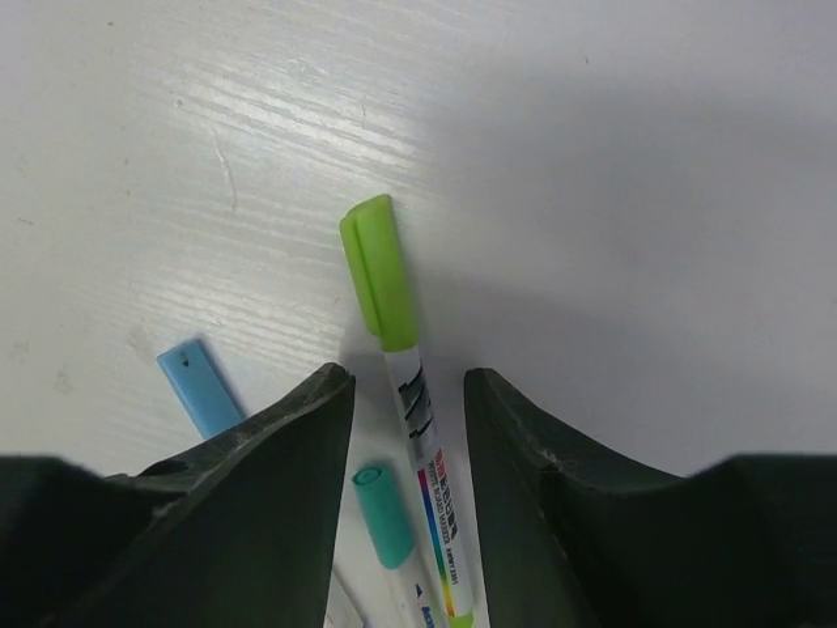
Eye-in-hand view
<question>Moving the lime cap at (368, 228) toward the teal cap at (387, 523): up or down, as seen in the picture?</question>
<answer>down</answer>
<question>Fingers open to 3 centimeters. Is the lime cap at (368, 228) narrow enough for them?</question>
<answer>yes</answer>
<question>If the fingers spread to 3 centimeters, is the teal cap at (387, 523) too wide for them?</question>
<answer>no</answer>
